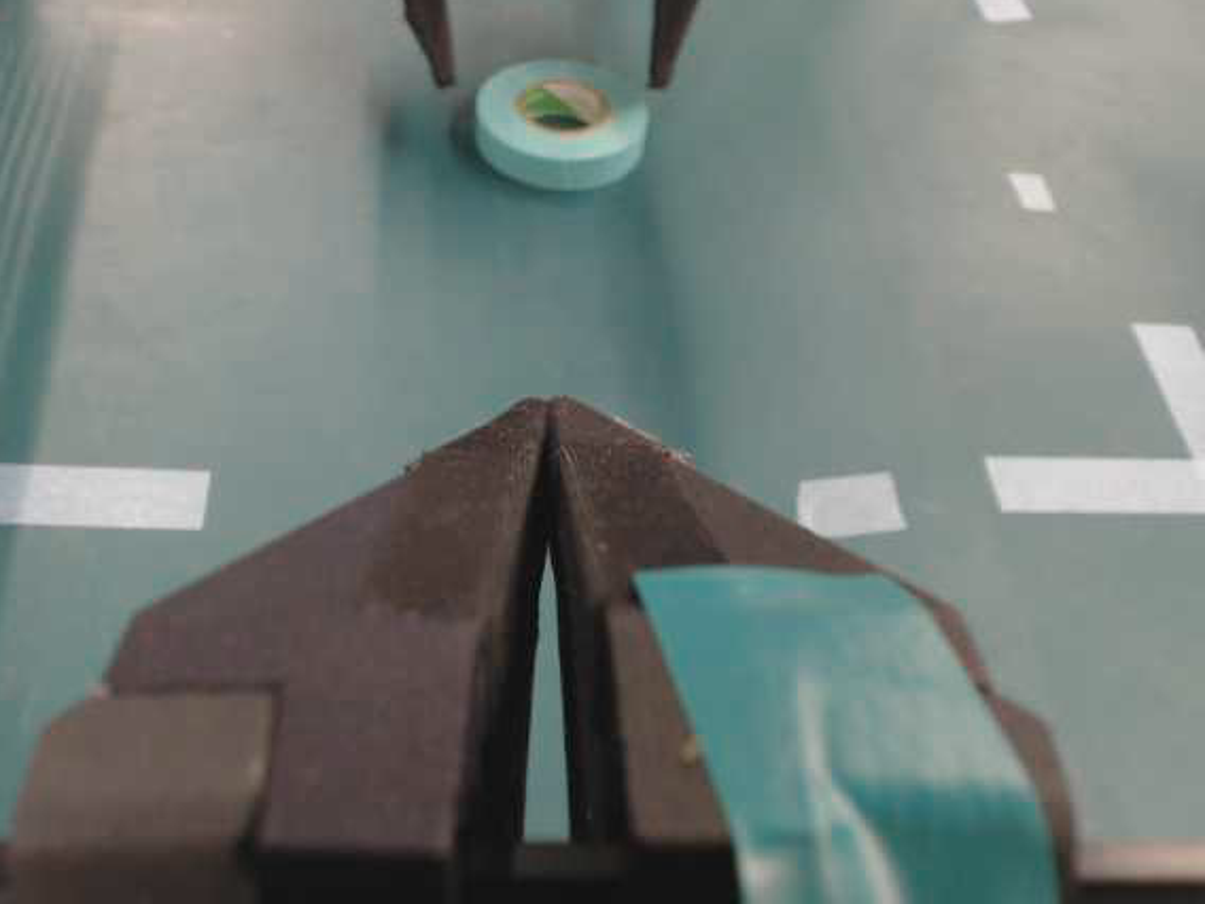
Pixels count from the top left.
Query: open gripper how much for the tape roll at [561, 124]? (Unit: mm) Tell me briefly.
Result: A gripper closing on the tape roll at [561, 124] needs an opening of about 54 millimeters.
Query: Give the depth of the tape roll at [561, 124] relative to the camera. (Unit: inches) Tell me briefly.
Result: The camera is separated from the tape roll at [561, 124] by 17.1 inches.
